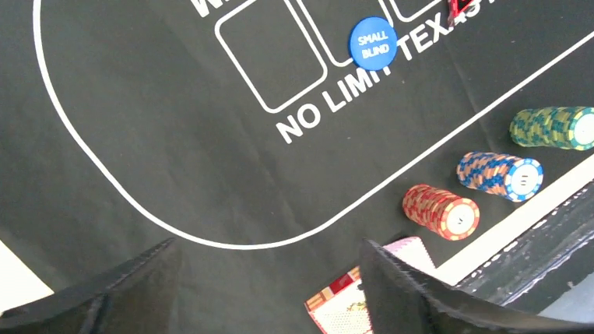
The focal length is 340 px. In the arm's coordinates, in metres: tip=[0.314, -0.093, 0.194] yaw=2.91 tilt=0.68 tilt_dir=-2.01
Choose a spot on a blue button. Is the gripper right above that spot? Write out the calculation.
Blue button: pixel (373, 39)
Where the gripper would land: (246, 182)
Error right in the picture ~ 0.121 m
Error up in the picture ~ 0.136 m
Picture right, in the arm's axes = (cos(yaw), sin(yaw)) = (cos(2.91), sin(2.91)) = (-0.973, 0.230)
Picture up, in the arm's axes = (-sin(yaw), cos(yaw)) = (-0.230, -0.973)
Move = error right * picture right + error up * picture up = 0.121 * (-0.973, 0.230) + 0.136 * (-0.230, -0.973) = (-0.149, -0.104) m
Target = tip + move = (0.314, -0.093) + (-0.149, -0.104) = (0.165, -0.197) m
Length of the move = sqrt((-0.149)**2 + (-0.104)**2) = 0.182 m
Lined up (within 0.02 m)? 0.182 >= 0.02, so no
